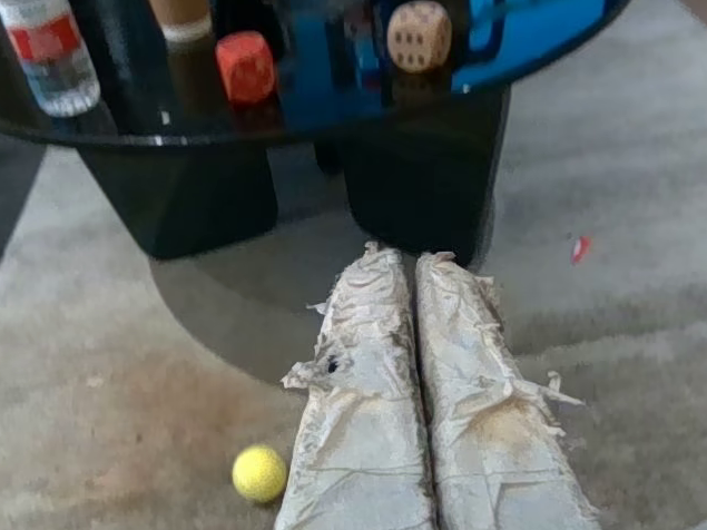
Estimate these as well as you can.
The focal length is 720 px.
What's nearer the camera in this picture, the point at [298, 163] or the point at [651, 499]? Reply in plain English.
When the point at [298, 163] and the point at [651, 499] are compared by distance to the camera, the closer is the point at [651, 499].
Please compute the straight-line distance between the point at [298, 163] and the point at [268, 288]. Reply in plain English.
Going straight from the point at [298, 163] to the point at [268, 288] covers 13.6 inches.
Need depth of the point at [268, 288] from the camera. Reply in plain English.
The camera is separated from the point at [268, 288] by 45.7 inches.
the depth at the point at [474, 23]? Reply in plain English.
The depth of the point at [474, 23] is 31.6 inches.
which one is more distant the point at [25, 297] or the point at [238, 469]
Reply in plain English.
Of the point at [25, 297] and the point at [238, 469], the one farther from the camera is the point at [25, 297].
